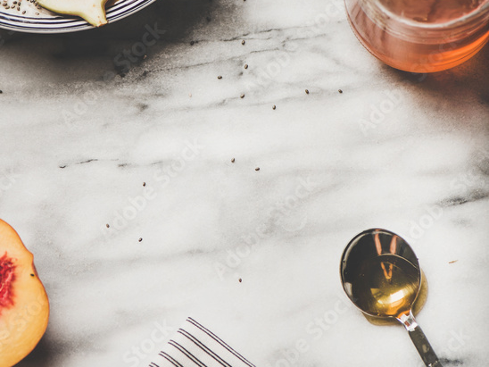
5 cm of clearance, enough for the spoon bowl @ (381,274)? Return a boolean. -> True
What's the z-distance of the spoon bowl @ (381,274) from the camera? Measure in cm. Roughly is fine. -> 40
